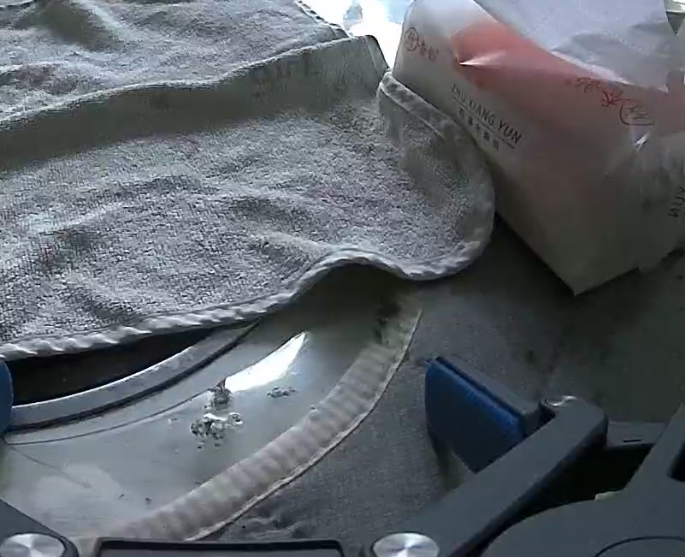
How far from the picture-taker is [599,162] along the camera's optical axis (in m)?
0.173

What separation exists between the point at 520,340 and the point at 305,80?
0.485 ft

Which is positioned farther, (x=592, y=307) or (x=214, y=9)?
(x=214, y=9)

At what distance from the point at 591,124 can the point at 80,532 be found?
170 millimetres

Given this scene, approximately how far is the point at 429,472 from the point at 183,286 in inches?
3.39

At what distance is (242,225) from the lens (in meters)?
0.202

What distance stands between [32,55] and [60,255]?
152 mm

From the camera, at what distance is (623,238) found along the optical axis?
186 millimetres

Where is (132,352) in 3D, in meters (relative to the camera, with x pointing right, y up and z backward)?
(-0.055, -0.020, -0.162)

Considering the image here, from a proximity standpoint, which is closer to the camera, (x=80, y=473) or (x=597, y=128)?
(x=80, y=473)

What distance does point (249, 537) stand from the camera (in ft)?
0.421

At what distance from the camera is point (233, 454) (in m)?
0.144

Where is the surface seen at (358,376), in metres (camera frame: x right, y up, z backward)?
(0.005, -0.025, -0.165)

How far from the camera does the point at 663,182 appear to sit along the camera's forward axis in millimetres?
175

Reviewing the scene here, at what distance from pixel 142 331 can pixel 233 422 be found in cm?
3.6

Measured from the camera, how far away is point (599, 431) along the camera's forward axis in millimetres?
84

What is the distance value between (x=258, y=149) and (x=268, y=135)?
1.1cm

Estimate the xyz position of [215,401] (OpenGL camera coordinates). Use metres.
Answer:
(-0.030, -0.031, -0.154)

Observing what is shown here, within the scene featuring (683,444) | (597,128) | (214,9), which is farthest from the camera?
(214,9)

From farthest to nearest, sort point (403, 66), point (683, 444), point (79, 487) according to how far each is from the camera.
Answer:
point (403, 66) > point (79, 487) > point (683, 444)

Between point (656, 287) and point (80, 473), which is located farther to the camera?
point (656, 287)

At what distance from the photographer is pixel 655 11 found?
18.7 centimetres

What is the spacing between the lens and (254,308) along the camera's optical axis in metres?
0.176
